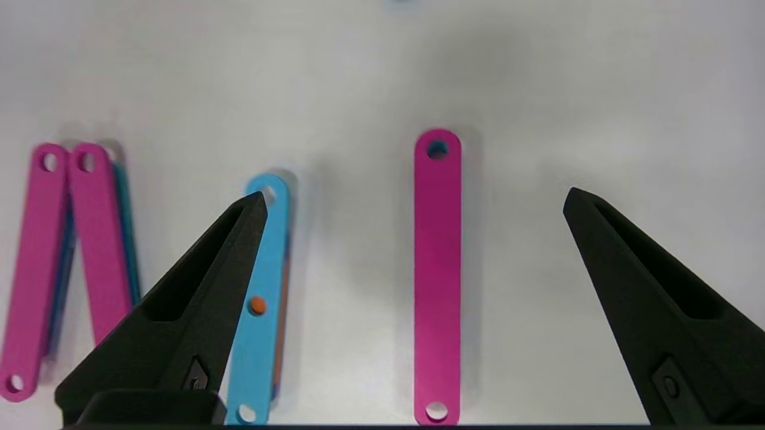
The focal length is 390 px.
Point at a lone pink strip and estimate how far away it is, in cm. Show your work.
Pixel: (437, 275)
Opposite edges: (414, 276), (460, 276)
Span in the image = 460 - 414 = 46 px
True span ≈ 1.9 cm
Distance from the camera = focal length · true span / span in the image = 390 · 1.9 / 46 = 16.1 cm
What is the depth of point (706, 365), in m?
0.07
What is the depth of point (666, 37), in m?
0.16
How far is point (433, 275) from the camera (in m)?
0.17
